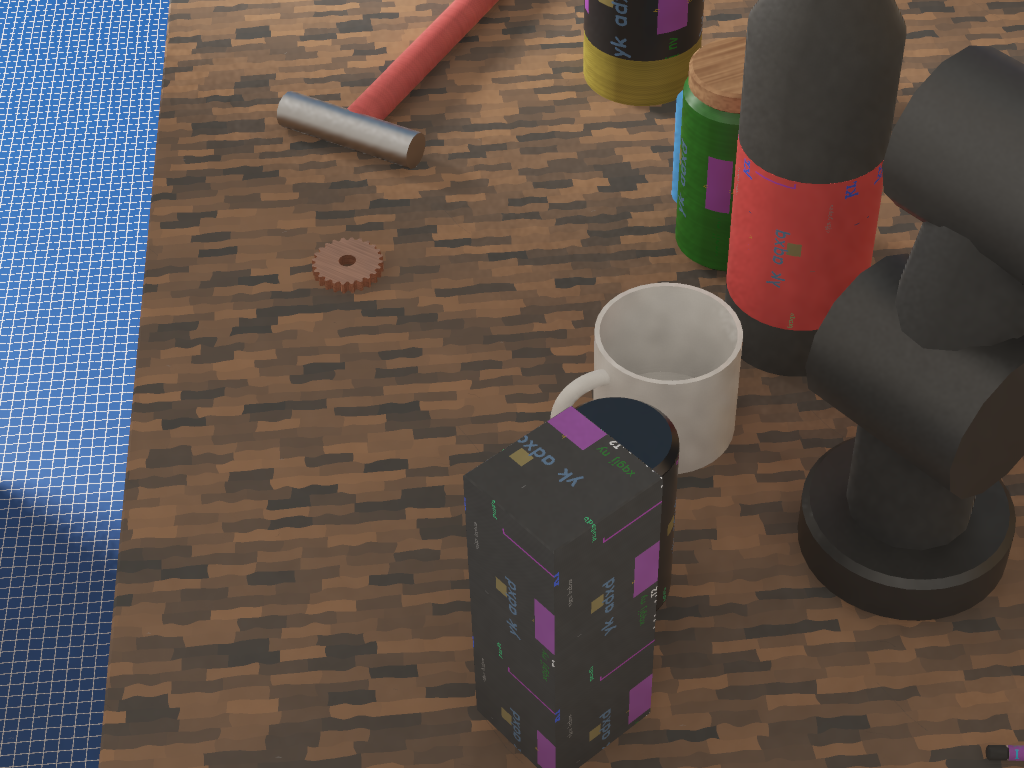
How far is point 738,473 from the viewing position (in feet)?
3.62

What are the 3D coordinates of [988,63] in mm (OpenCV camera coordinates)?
(231, -155, 892)

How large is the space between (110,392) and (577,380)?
1247 mm

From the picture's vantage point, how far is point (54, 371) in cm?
222.8

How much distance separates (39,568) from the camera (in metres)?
2.01

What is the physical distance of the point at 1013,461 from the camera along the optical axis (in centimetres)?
97.1

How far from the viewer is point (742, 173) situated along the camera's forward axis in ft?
3.56

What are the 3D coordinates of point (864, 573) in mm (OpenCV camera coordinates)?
(193, 104, 1005)

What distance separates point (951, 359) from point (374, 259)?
0.45 metres

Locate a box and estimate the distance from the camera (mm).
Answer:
[563, 589], 843 mm

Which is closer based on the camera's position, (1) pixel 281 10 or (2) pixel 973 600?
(2) pixel 973 600

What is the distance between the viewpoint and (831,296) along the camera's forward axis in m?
1.11

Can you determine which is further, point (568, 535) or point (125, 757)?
point (125, 757)

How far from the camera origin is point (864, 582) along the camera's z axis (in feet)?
3.31

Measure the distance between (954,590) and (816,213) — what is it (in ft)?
0.75

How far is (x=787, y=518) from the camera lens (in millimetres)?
1077

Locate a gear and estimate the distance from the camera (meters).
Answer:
(347, 275), 1.225 meters

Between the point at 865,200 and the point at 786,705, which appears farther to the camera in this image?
the point at 865,200

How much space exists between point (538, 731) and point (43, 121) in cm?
186.4
